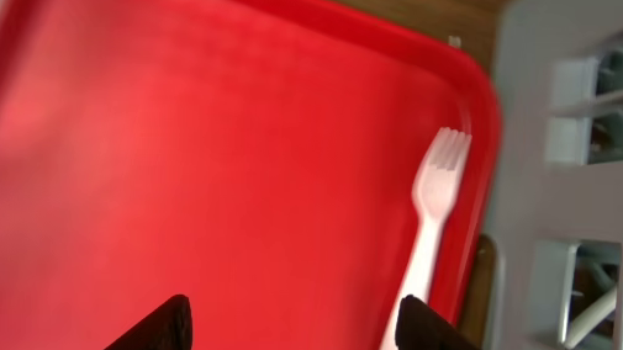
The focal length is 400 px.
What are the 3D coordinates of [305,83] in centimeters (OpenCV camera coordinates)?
(-0.4, -5.6, 24.5)

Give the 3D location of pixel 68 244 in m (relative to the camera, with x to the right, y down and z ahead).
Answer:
(-0.135, 0.039, 0.215)

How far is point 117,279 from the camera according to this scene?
0.218m

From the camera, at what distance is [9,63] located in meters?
0.217

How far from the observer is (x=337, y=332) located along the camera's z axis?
0.233 meters

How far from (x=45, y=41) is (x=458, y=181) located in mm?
259

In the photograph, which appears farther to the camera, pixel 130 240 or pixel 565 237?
pixel 130 240

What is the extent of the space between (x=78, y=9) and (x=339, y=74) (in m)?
0.161

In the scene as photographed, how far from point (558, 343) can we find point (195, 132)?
0.698 feet

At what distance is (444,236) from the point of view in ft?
0.811

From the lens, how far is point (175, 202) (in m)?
0.227

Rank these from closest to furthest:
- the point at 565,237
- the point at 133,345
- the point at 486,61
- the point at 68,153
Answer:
1. the point at 133,345
2. the point at 565,237
3. the point at 68,153
4. the point at 486,61

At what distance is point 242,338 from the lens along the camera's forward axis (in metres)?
0.225

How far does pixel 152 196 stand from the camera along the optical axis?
22.5 cm

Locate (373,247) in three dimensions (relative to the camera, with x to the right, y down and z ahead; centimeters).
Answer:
(3.6, 4.3, 24.1)

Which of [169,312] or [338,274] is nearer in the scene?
[169,312]

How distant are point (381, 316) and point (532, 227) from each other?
0.096 m

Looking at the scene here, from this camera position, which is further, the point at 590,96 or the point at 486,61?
the point at 486,61

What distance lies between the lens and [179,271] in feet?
0.733

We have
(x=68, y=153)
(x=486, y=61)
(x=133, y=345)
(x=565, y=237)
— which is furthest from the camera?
(x=486, y=61)

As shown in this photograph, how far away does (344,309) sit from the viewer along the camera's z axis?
0.235 m

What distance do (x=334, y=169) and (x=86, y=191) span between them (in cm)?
14.3

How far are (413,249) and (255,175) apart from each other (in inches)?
4.07
